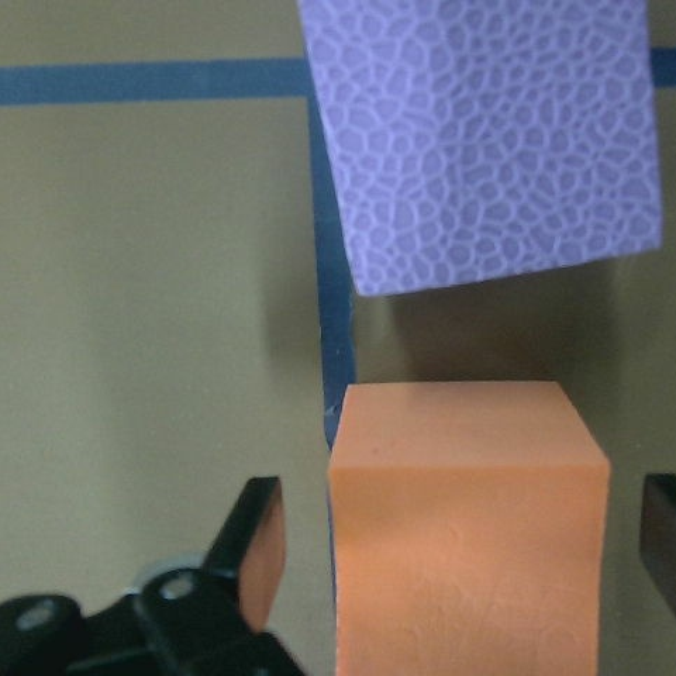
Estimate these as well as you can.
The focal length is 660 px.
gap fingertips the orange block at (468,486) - 0.9 in
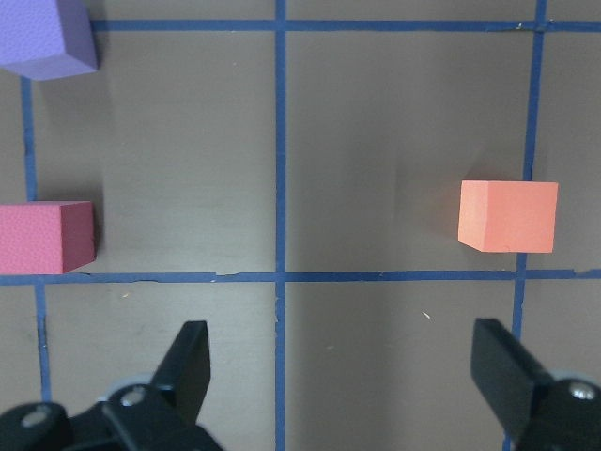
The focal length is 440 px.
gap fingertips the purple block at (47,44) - 13.3 in
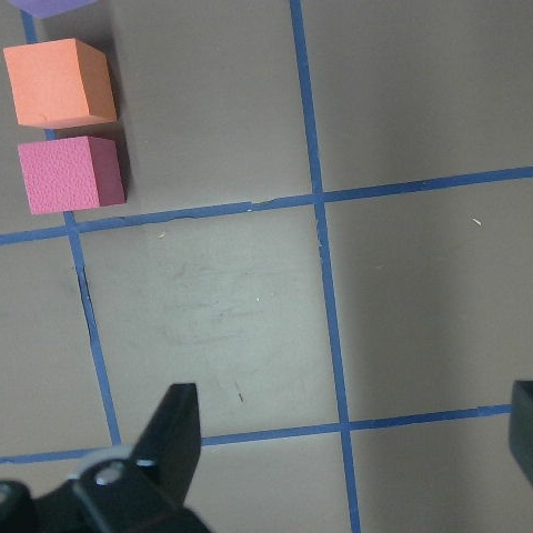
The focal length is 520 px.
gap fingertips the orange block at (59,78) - 15.4 in
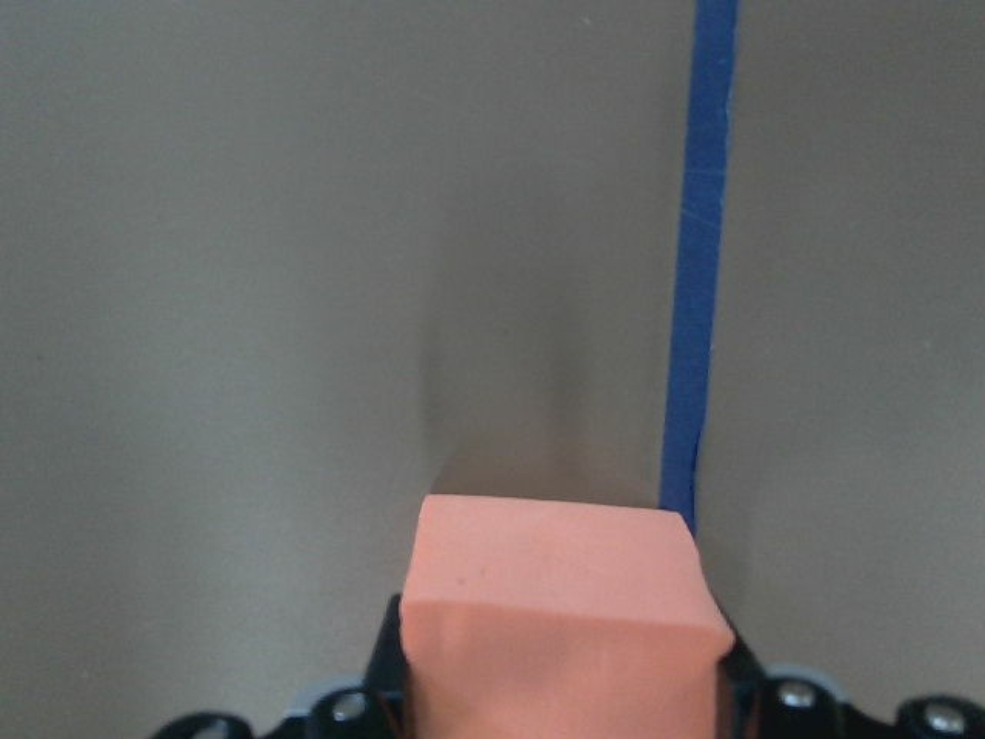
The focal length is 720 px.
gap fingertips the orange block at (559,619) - 1.5 in
